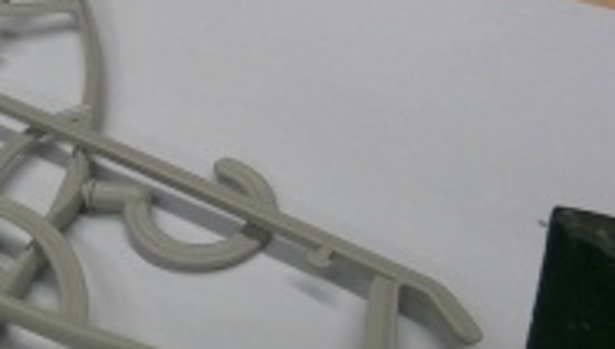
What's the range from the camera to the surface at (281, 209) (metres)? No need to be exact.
The camera is 0.31 metres from the surface at (281, 209).
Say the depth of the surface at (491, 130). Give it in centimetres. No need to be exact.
Roughly 35 centimetres.
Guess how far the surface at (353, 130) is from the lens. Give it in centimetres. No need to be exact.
35 centimetres.
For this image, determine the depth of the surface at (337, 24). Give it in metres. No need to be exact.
Around 0.42 metres.
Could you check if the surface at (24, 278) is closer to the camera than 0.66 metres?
Yes.
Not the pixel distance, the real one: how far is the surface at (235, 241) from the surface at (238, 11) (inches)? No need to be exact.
Straight line: 7 inches.
